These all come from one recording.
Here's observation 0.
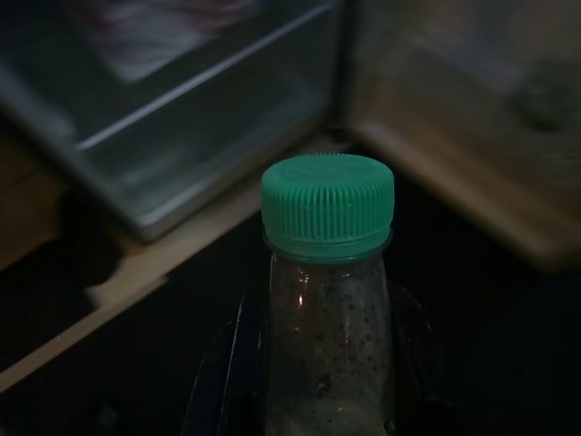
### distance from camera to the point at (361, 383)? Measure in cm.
8.0 centimeters.

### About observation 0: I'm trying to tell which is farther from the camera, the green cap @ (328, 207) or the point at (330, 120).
The point at (330, 120).

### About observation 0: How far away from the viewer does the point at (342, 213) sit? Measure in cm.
6.9 centimeters.

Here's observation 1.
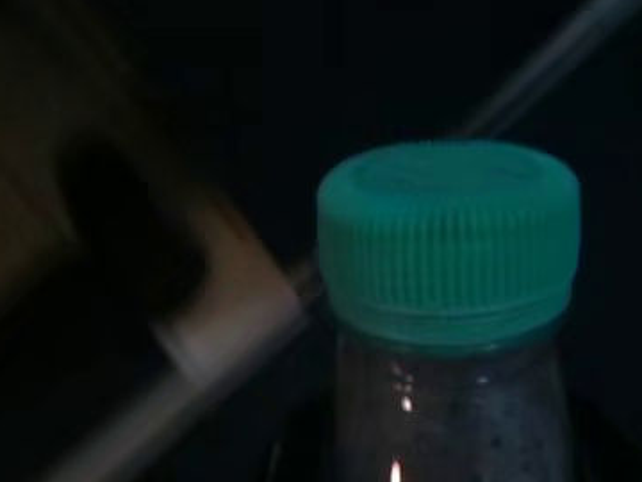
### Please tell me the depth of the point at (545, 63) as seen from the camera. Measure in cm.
72.9 centimeters.

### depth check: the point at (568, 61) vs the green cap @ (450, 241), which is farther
The point at (568, 61).

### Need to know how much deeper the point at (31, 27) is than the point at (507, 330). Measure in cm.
77.8 centimeters.

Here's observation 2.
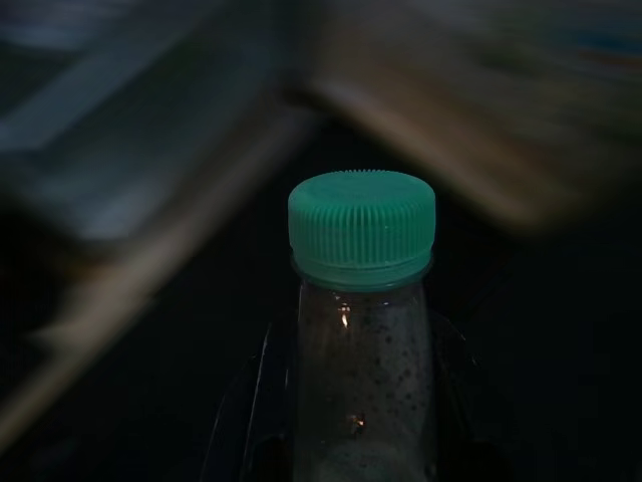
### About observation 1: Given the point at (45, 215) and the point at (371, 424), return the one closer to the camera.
The point at (371, 424).

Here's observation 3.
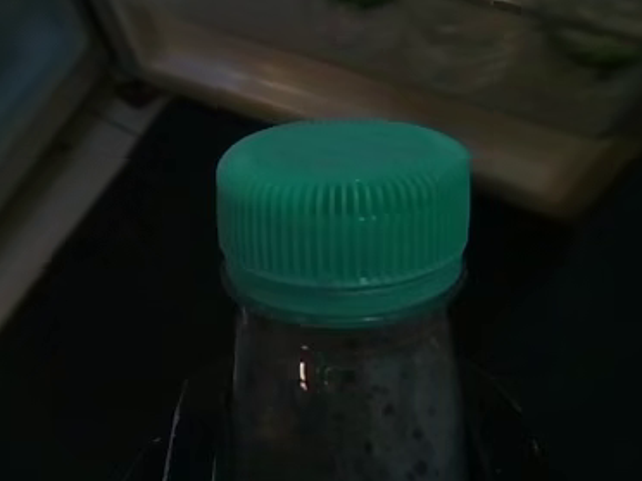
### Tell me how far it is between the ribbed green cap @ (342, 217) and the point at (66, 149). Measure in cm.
77.3 centimeters.

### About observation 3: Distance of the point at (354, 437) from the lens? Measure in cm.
7.8 centimeters.

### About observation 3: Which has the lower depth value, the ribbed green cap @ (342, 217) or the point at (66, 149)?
The ribbed green cap @ (342, 217).

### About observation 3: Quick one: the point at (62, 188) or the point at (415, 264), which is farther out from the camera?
The point at (62, 188).

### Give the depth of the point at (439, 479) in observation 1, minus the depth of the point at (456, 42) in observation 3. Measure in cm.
-31.6 centimeters.

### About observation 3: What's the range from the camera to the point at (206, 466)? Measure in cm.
8.3 centimeters.

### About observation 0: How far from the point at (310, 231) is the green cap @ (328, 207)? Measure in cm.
0.6 centimeters.

